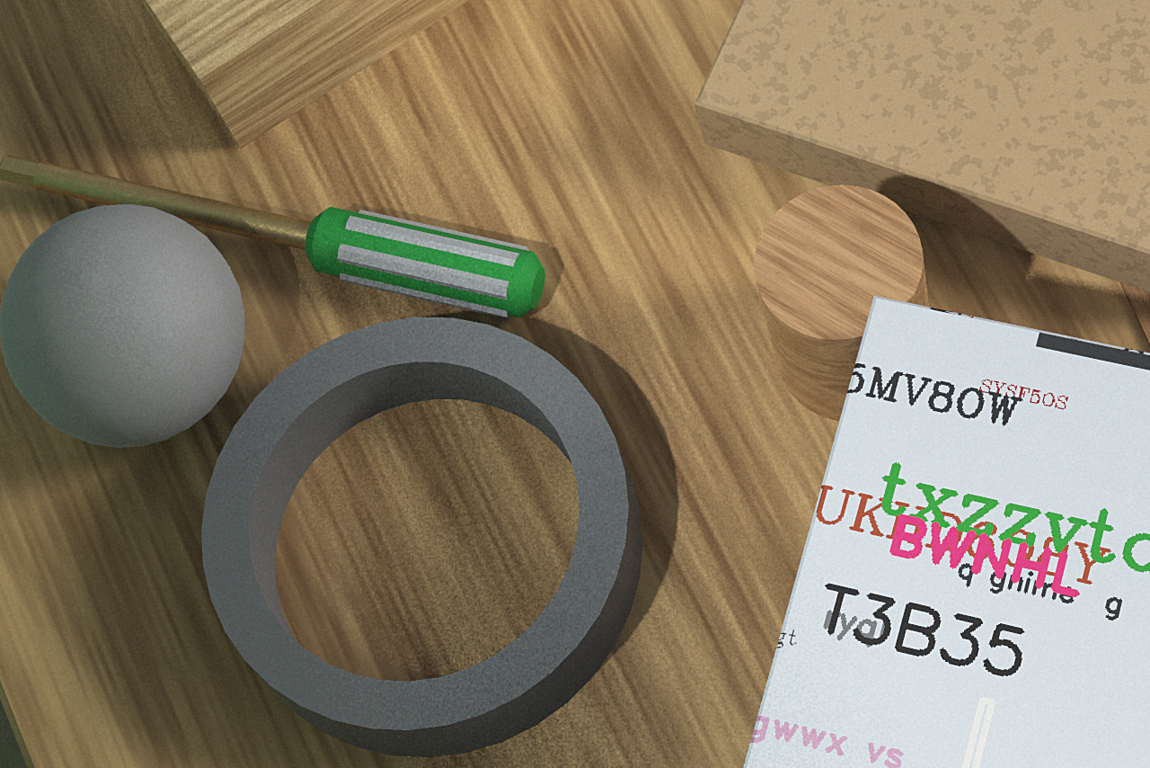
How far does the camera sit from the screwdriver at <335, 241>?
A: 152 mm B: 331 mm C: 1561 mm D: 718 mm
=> D
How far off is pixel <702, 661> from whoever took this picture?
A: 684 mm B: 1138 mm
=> A
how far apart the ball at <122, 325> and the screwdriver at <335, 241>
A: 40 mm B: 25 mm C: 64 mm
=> C
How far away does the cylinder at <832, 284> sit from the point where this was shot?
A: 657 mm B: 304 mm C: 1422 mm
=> A
